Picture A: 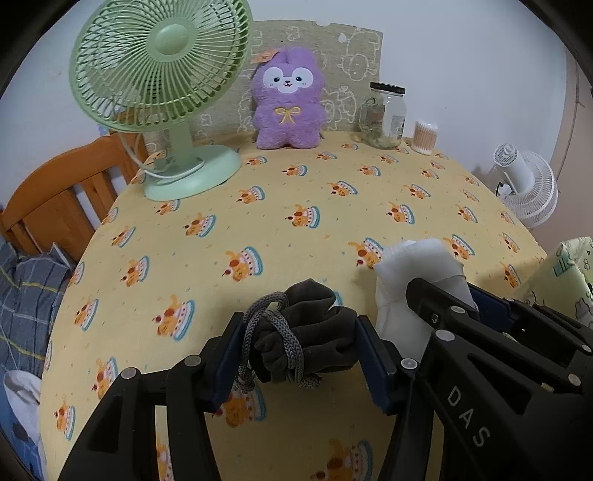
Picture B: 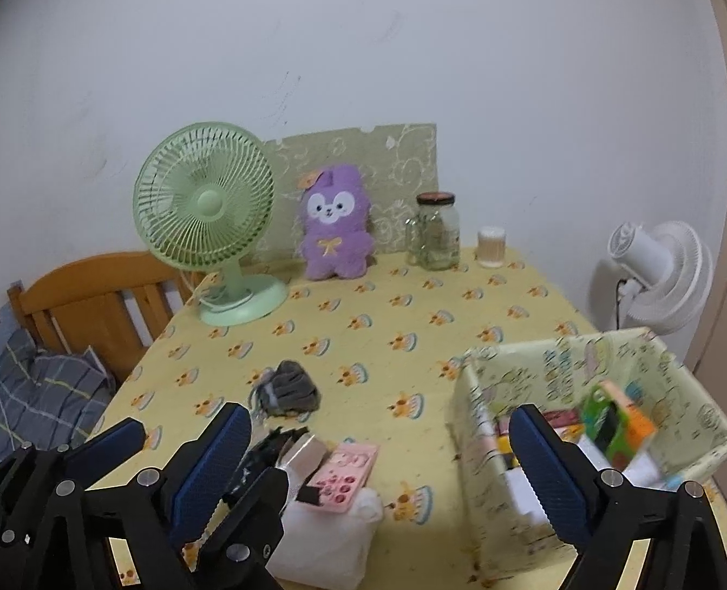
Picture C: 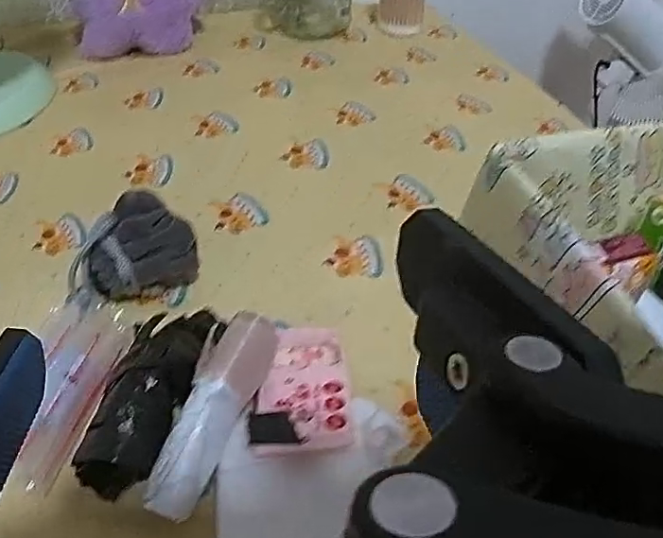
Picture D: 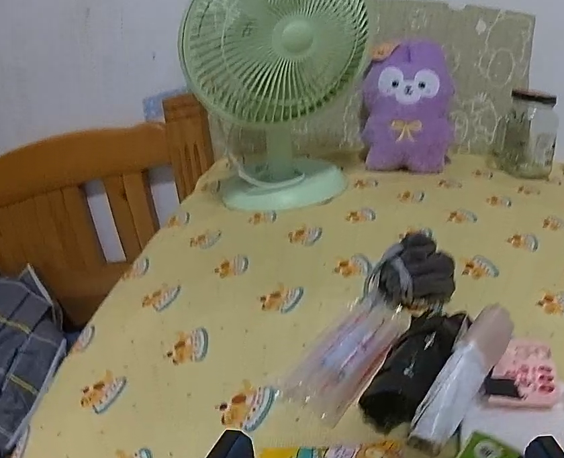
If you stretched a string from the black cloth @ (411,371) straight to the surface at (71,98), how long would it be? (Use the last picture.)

81.5 centimeters

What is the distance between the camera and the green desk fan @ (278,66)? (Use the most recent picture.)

40.5 centimeters

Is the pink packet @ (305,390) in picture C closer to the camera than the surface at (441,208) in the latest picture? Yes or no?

yes

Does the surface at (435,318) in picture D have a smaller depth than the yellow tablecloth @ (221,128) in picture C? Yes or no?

yes

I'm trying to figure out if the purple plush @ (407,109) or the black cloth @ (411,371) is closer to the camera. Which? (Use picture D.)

the black cloth

